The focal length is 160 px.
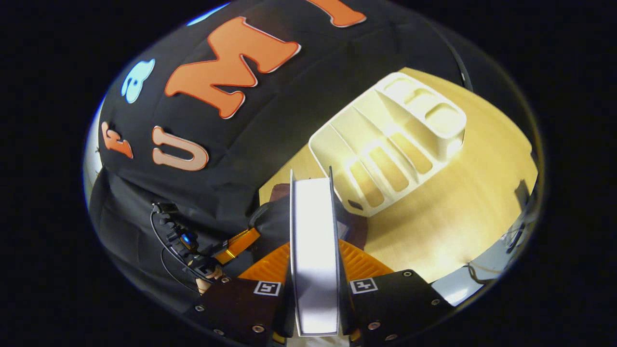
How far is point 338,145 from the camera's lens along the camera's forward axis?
43.2 cm

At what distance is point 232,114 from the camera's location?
425mm

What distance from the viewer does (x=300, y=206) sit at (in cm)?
12.4

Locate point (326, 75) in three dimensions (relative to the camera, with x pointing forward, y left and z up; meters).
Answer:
(0.420, -0.059, 0.394)

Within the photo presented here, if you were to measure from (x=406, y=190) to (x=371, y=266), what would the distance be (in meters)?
0.338

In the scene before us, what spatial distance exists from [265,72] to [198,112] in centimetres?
25.6

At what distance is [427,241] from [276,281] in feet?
1.210

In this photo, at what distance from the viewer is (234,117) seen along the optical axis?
0.440 metres

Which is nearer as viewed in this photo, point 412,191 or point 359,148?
point 412,191

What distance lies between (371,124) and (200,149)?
0.602m

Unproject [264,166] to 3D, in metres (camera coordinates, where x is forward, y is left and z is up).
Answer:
(0.716, 0.215, 0.061)

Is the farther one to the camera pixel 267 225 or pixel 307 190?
pixel 267 225

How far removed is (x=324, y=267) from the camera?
9.4 cm

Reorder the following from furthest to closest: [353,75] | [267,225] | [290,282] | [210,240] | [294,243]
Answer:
[210,240] → [353,75] → [267,225] → [294,243] → [290,282]

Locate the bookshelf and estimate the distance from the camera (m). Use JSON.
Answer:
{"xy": [390, 144], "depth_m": 0.416}

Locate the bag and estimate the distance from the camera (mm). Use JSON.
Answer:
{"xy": [357, 232], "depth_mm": 362}

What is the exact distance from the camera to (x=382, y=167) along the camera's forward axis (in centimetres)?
42.2

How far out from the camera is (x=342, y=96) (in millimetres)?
527

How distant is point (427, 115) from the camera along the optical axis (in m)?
0.230
